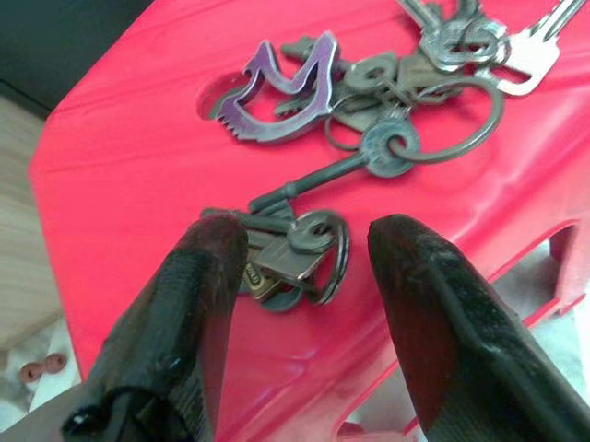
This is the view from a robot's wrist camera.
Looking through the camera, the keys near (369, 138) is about 119 mm away.
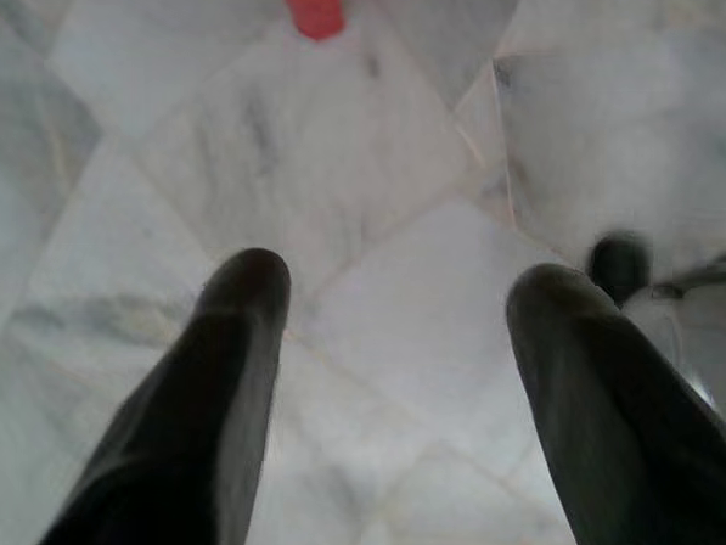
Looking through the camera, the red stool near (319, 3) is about 534 mm away.
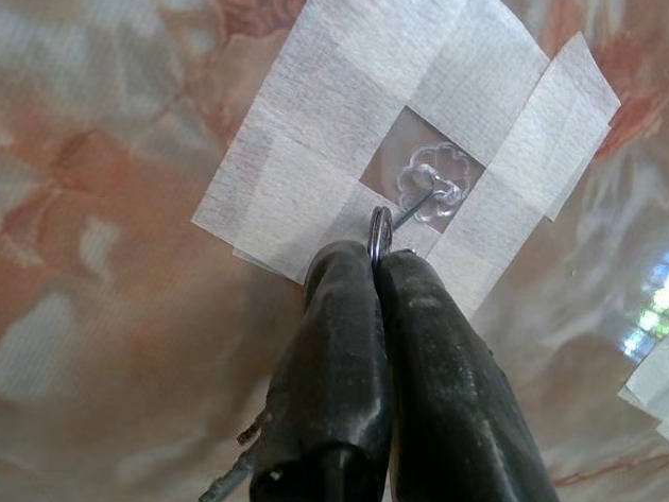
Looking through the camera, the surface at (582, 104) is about 125 mm away.
